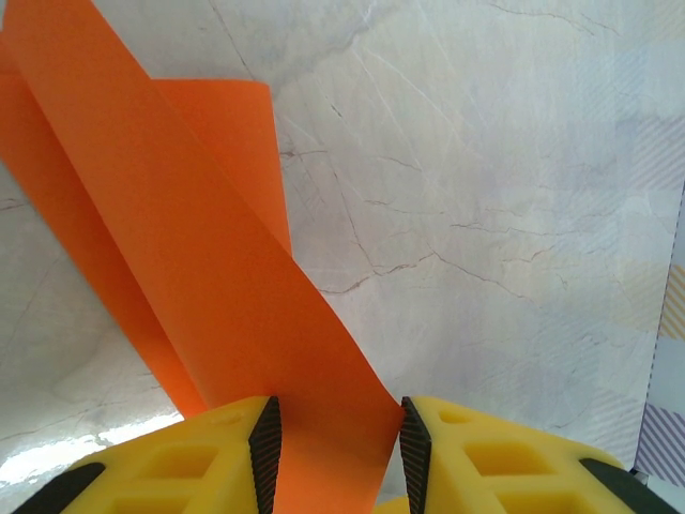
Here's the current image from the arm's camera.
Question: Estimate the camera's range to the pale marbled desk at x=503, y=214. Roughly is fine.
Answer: About 215 mm from the camera.

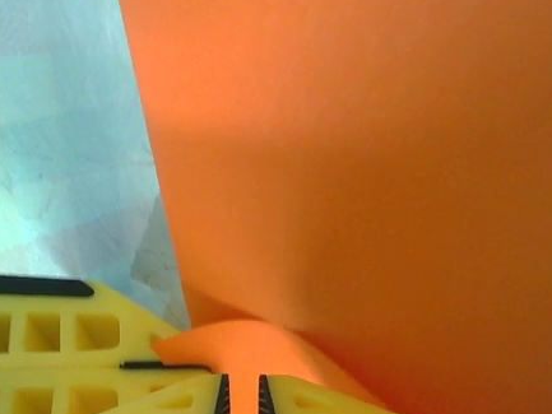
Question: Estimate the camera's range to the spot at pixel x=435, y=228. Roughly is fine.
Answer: About 74 mm from the camera.

